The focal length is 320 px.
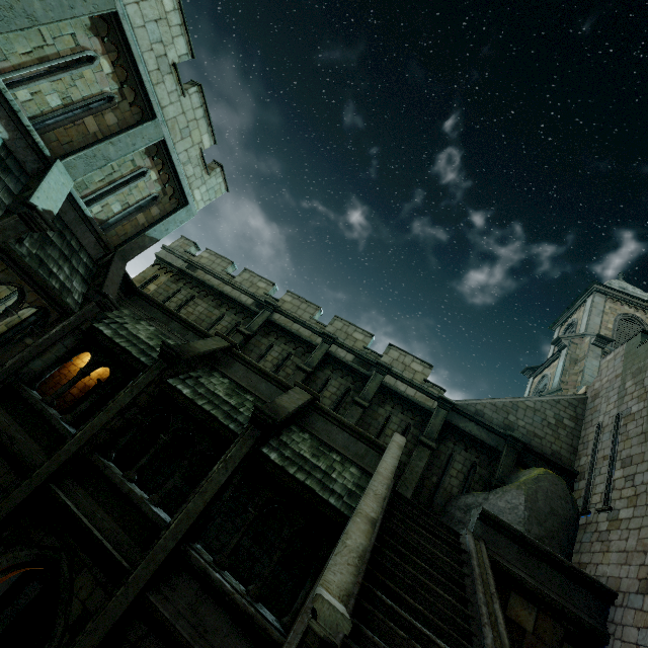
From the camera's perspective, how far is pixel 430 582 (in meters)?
6.29

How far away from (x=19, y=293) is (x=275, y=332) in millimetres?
9283

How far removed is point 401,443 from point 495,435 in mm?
5961

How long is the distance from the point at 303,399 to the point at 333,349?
540 centimetres

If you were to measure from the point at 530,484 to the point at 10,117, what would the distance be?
17.9 metres

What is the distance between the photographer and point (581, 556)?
9.36 m

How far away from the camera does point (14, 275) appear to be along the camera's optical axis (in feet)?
27.9

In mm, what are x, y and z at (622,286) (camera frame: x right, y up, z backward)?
(23080, 2939, -25078)

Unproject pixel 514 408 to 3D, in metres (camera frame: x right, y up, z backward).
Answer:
(8.01, -3.55, -13.60)

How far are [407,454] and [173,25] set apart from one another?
16348 millimetres

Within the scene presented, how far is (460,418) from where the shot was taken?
13.1m

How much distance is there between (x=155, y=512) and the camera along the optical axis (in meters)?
7.44

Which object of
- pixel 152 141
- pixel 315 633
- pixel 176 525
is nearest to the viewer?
pixel 315 633

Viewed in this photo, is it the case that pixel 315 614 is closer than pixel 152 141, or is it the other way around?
pixel 315 614

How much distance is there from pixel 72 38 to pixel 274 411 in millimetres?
10926

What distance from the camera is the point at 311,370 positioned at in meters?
14.1

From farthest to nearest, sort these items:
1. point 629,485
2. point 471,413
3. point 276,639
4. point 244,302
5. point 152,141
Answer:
1. point 244,302
2. point 471,413
3. point 152,141
4. point 629,485
5. point 276,639

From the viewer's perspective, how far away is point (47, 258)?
9008mm

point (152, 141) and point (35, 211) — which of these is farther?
point (152, 141)

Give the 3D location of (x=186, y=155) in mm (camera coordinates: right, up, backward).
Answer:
(-5164, 6345, -12195)

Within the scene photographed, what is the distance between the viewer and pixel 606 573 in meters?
8.16

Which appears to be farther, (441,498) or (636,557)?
(441,498)

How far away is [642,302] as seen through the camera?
73.9ft
